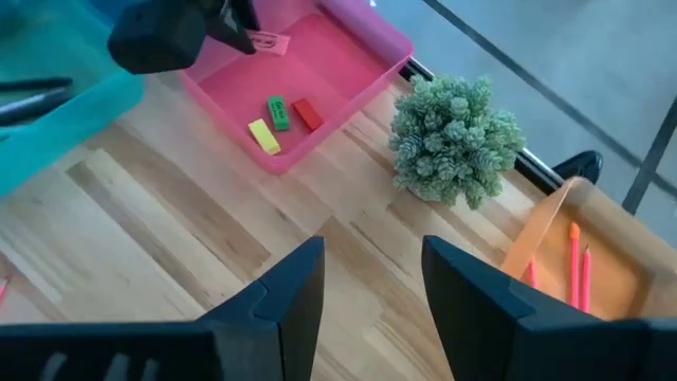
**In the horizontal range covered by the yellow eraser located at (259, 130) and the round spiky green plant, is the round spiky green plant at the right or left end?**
Right

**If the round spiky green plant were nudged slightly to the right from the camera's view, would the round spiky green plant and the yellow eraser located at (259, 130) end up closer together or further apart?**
Further apart

